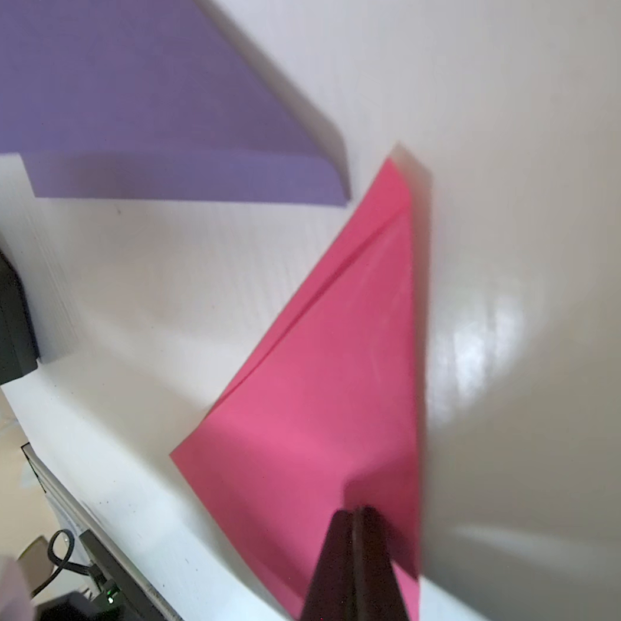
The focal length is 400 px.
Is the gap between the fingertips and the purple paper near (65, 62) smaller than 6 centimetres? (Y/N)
N
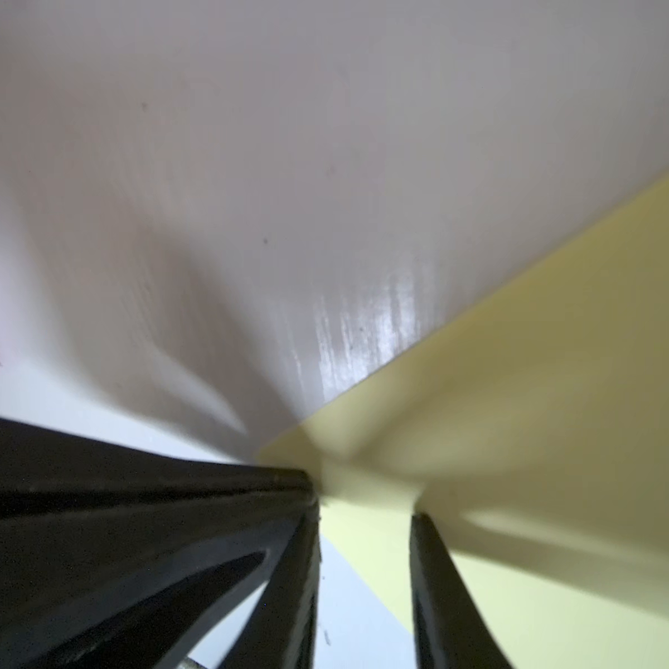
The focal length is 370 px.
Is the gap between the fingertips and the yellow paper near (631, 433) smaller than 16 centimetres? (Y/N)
Y
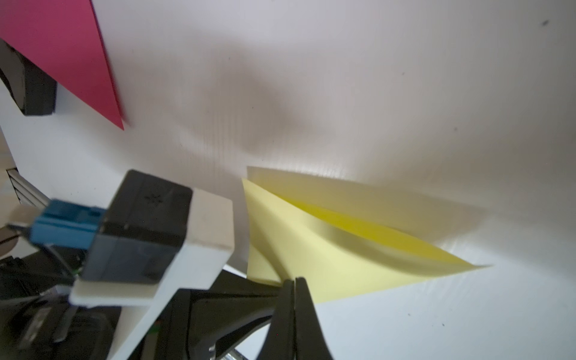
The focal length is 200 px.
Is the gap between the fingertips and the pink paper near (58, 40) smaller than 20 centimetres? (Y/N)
N
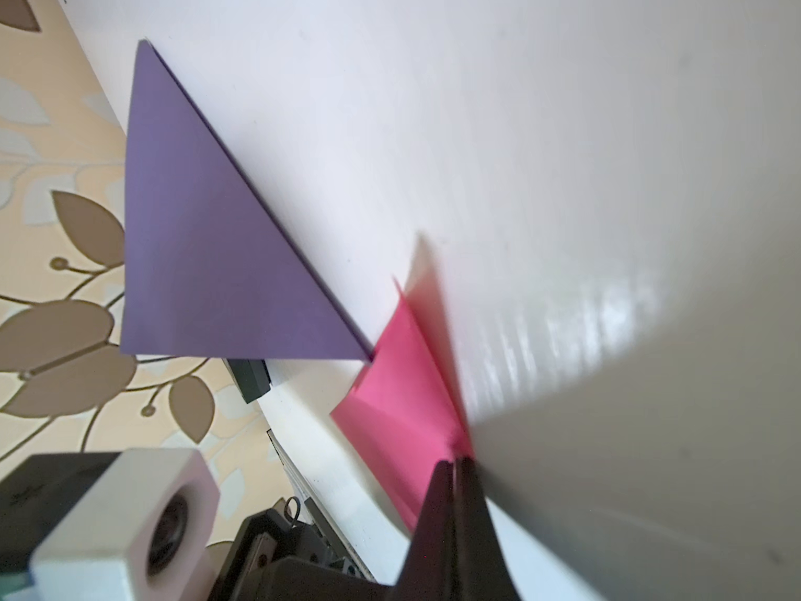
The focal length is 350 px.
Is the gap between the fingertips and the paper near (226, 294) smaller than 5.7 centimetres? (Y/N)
N
